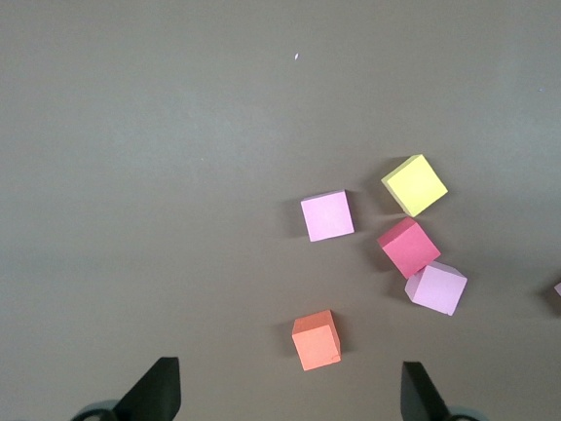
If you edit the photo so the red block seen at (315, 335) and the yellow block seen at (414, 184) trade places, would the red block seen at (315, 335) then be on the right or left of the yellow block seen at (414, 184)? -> right
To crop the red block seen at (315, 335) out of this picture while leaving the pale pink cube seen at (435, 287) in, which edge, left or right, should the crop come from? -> left
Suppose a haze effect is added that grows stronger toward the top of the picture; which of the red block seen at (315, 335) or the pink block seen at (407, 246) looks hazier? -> the pink block
